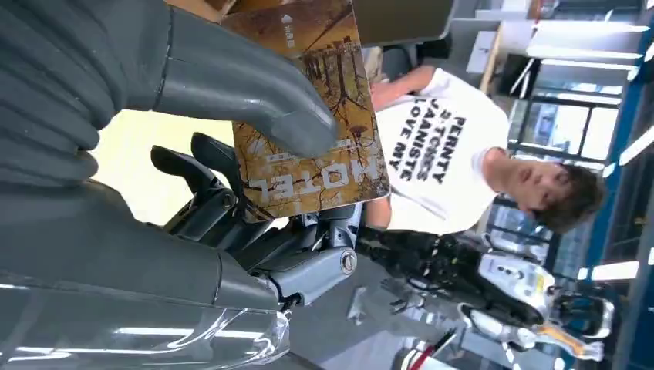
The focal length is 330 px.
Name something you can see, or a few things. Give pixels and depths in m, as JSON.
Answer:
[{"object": "card", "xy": [355, 112], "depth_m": 0.124}]

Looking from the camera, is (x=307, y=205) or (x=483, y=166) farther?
(x=483, y=166)

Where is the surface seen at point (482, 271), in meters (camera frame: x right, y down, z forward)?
(0.896, 0.489, 1.921)

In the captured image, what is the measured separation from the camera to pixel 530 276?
5.977 ft

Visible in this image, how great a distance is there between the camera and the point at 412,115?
1.006m

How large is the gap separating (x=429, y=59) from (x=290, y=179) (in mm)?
3739

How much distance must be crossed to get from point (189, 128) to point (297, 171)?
1.120 feet

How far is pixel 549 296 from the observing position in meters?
1.784

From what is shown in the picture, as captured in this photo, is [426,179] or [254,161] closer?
[254,161]

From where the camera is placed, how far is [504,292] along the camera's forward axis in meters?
1.816

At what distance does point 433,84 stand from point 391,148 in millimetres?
240

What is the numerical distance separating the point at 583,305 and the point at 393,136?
5.416ft

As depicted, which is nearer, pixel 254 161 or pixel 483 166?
pixel 254 161

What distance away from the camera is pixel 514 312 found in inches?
70.86

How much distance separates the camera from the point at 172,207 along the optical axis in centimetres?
42.6

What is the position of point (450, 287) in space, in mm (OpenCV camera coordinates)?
(756, 618, 2041)

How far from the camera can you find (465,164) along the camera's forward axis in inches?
38.28

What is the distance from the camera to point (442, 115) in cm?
98.9
